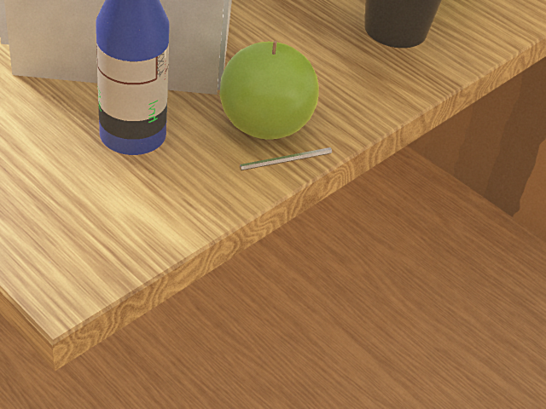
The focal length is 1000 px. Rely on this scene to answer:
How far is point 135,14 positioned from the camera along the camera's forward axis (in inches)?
25.30

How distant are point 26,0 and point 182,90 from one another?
135mm

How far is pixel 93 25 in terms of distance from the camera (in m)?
0.735

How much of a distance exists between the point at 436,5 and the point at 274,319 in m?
0.952

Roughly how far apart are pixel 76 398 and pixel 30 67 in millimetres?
887

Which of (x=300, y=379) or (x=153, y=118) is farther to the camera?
(x=300, y=379)

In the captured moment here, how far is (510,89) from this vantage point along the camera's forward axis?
70.44 inches

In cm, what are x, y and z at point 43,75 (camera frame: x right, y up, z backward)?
(-17.7, 10.0, -76.9)

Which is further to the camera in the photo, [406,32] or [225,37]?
[406,32]

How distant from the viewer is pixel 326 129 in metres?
0.760

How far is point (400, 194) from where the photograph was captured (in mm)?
1944

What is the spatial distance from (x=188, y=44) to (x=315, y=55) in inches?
5.00

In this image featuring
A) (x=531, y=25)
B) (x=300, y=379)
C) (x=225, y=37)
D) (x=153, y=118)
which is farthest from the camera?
(x=300, y=379)

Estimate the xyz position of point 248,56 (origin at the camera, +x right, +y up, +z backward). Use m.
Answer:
(-0.017, 0.105, -0.709)

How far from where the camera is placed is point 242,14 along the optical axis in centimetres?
85.8

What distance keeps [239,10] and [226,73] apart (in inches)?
6.42

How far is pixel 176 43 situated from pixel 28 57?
0.375ft

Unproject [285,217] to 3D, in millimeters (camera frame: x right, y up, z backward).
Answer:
(9, -10, -718)

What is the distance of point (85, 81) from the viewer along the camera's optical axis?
2.531ft

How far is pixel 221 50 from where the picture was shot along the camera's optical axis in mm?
755

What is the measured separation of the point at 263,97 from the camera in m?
0.698

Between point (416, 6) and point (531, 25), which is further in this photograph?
point (531, 25)

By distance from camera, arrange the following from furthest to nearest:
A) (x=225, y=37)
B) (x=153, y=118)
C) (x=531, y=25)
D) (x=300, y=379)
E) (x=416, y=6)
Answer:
(x=300, y=379), (x=531, y=25), (x=416, y=6), (x=225, y=37), (x=153, y=118)
